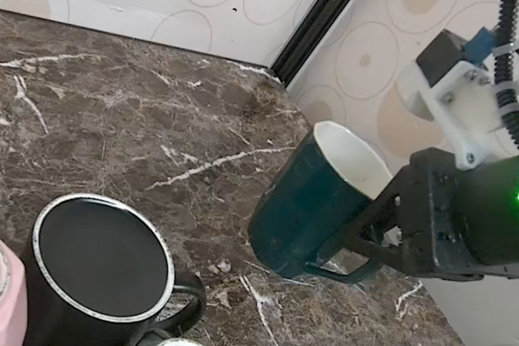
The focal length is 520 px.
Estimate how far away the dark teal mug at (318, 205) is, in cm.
39.1
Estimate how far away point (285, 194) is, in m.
0.414
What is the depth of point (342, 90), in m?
0.800
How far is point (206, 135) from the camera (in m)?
0.594
